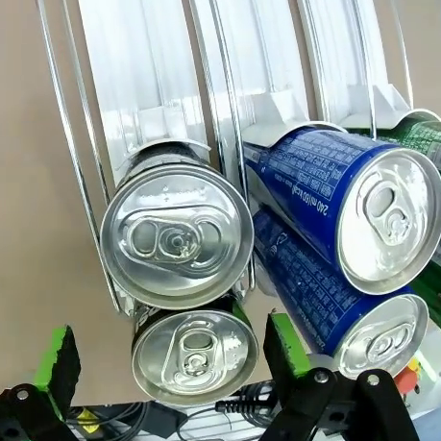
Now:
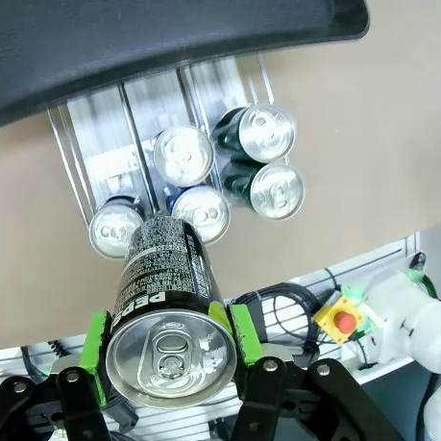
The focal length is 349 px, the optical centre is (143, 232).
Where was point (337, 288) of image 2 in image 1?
hidden
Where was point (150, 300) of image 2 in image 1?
moved
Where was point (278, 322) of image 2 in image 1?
hidden
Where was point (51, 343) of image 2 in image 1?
hidden
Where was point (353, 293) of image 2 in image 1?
hidden
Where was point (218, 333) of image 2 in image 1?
moved
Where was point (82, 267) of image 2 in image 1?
[92, 326]
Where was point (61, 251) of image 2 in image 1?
[58, 300]
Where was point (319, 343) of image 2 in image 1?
hidden
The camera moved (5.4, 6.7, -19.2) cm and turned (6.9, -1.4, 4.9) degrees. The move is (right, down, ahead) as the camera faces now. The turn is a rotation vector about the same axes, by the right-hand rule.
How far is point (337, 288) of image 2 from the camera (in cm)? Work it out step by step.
In image 1: hidden, so can't triangulate
Depth by eye ≈ 62.3 cm
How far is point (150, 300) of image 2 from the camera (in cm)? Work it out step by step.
In image 1: it moved, so can't triangulate
Depth by eye ≈ 12.8 cm
